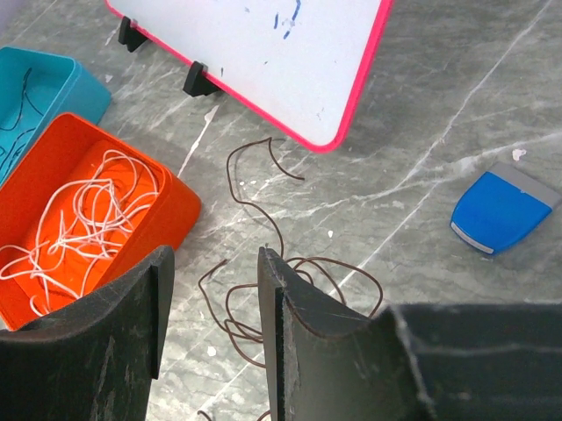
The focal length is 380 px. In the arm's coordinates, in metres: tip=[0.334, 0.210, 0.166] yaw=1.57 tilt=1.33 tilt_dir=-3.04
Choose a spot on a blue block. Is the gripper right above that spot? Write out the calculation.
Blue block: pixel (502, 206)
Spot straight below the gripper: (303, 319)
Gap right in the image ≈ 0.137 m
Gap up in the image ≈ 0.057 m
Image right, in the arm's axes = (cos(yaw), sin(yaw)) = (cos(1.57), sin(1.57)) = (0.001, 1.000)
Image up, in the arm's axes = (-sin(yaw), cos(yaw)) = (-1.000, 0.001)
Move = gap right × image right + gap up × image up = 0.137 × (0.001, 1.000) + 0.057 × (-1.000, 0.001) = (-0.057, 0.137) m
Goal = tip + move = (0.334, 0.210) + (-0.057, 0.137) = (0.277, 0.347) m
Length of the move = √((-0.057)² + 0.137²) = 0.148 m
Lined up (within 0.02 m)? 0.148 ≥ 0.02, so no
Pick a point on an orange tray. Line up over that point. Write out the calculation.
Orange tray: pixel (167, 215)
Spot straight below the gripper: (303, 319)
Gap right in the image ≈ -0.098 m
Gap up in the image ≈ 0.083 m
Image right, in the arm's axes = (cos(yaw), sin(yaw)) = (cos(1.57), sin(1.57)) = (0.001, 1.000)
Image up, in the arm's axes = (-sin(yaw), cos(yaw)) = (-1.000, 0.001)
Move = gap right × image right + gap up × image up = -0.098 × (0.001, 1.000) + 0.083 × (-1.000, 0.001) = (-0.083, -0.098) m
Goal = tip + move = (0.334, 0.210) + (-0.083, -0.098) = (0.251, 0.112) m
Length of the move = √((-0.083)² + (-0.098)²) = 0.128 m
Lined up before moving (within 0.02 m)? 0.128 ≥ 0.02, so no
